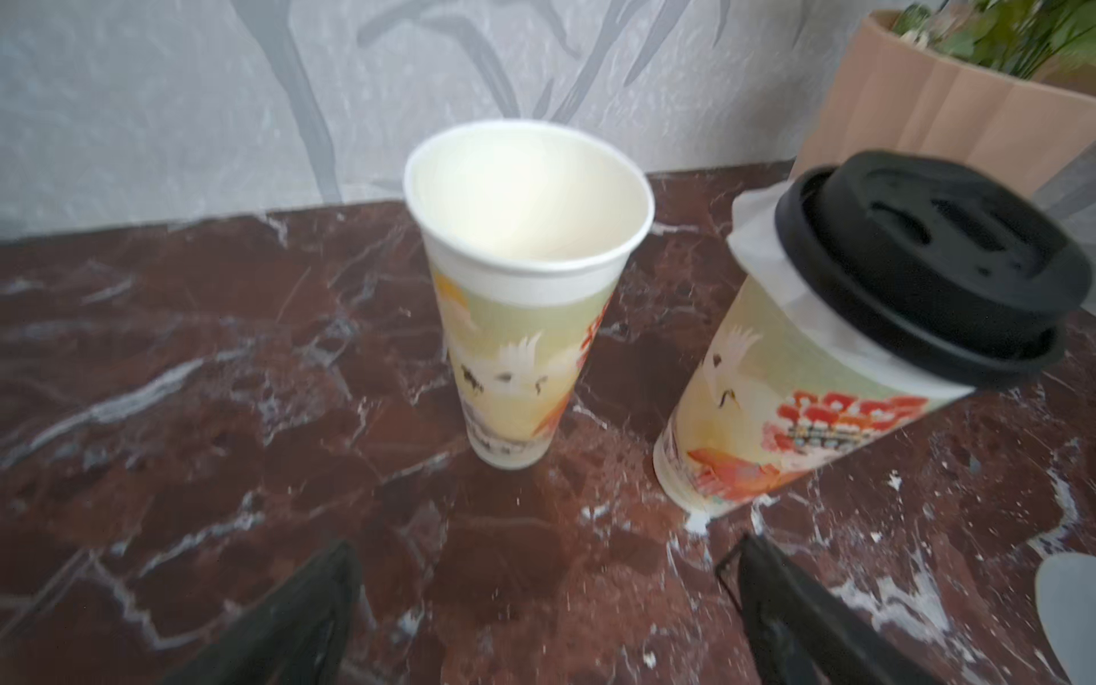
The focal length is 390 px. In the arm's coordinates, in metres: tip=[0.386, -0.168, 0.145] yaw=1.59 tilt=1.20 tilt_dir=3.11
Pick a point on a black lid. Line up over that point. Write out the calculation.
Black lid: pixel (942, 265)
Spot straight below the gripper: (517, 635)
Gap right in the image ≈ 0.103 m
Gap up in the image ≈ 0.057 m
Image right, in the arm's axes = (cos(yaw), sin(yaw)) = (cos(1.59), sin(1.59)) = (-0.019, 1.000)
Image up, in the arm's axes = (-sin(yaw), cos(yaw)) = (-1.000, -0.019)
Move = gap right × image right + gap up × image up = 0.103 × (-0.019, 1.000) + 0.057 × (-1.000, -0.019) = (-0.059, 0.102) m
New position = tip + move = (0.386, -0.168) + (-0.059, 0.102) = (0.327, -0.066) m
Distance to move = √((-0.059)² + 0.102²) = 0.118 m
Already lined up (within 0.02 m)? 0.118 ≥ 0.02, so no
